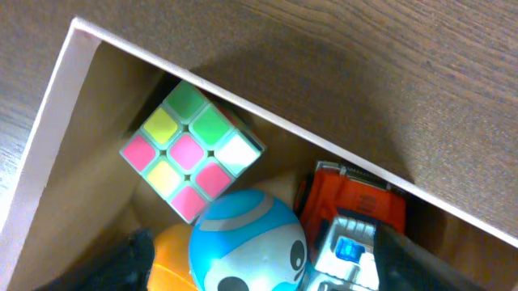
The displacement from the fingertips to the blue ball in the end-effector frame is 0.4 centimeters to the left, 1.8 centimeters down and 1.6 centimeters forward.
